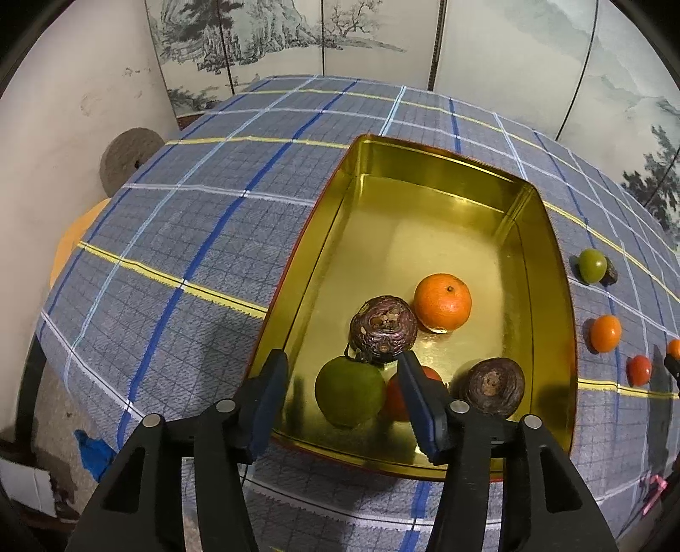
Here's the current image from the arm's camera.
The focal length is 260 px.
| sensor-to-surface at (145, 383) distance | 14.0 centimeters |
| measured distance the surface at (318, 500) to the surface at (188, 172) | 35.1 centimeters |
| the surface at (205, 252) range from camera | 19.8 centimeters |
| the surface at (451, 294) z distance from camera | 14.6 centimeters |
